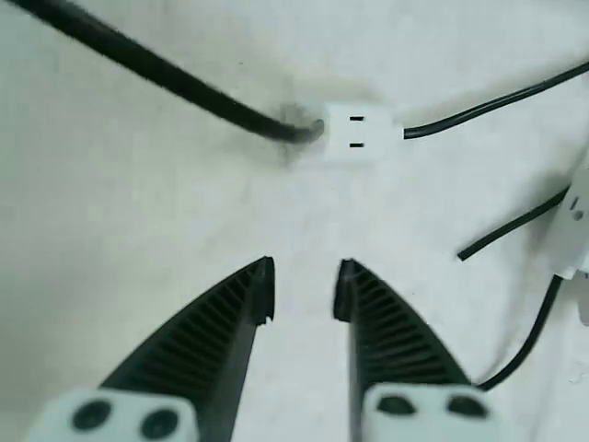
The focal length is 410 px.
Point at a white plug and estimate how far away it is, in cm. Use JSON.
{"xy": [363, 133], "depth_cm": 19.9}
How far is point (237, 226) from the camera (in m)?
0.204
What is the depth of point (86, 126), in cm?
18.7
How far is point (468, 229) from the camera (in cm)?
22.1
